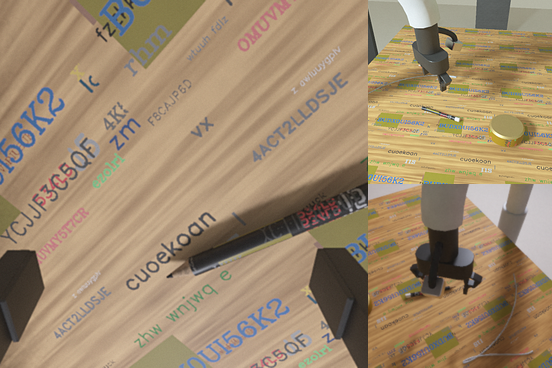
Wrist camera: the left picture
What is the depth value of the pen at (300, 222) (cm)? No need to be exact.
16 centimetres
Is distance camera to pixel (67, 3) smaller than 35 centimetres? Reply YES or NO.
YES
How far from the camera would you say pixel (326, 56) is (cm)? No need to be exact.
14 centimetres
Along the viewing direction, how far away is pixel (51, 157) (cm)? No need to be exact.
17 centimetres
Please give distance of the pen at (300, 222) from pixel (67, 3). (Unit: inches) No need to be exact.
6 inches
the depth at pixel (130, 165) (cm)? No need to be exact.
17 centimetres
